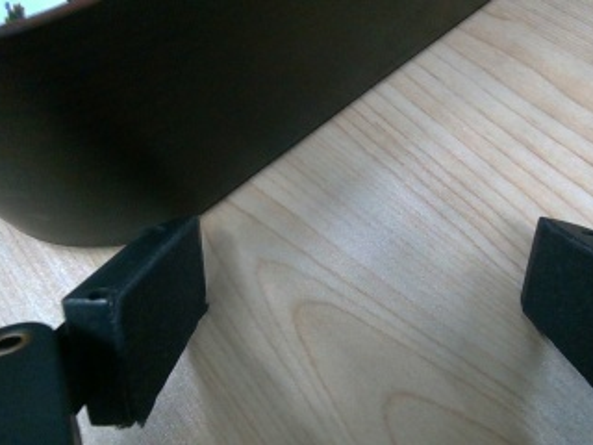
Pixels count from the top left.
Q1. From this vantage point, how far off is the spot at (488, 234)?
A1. approx. 106 millimetres

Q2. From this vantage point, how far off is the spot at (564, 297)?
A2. approx. 73 millimetres

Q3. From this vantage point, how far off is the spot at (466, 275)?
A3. approx. 101 millimetres

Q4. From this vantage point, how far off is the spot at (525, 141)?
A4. approx. 119 millimetres

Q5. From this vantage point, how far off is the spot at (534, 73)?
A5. approx. 132 millimetres

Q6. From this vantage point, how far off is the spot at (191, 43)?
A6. approx. 73 millimetres

